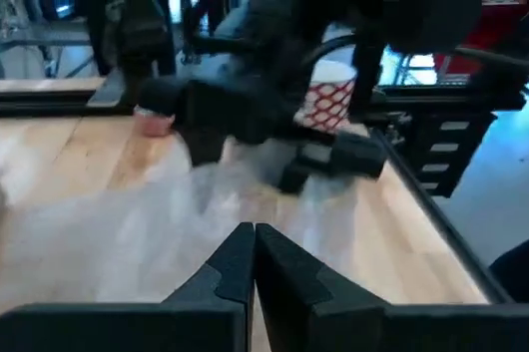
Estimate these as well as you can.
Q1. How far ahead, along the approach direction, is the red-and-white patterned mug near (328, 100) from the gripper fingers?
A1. 306 millimetres.

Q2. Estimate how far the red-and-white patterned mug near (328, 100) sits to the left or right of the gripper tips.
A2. 113 millimetres to the right.

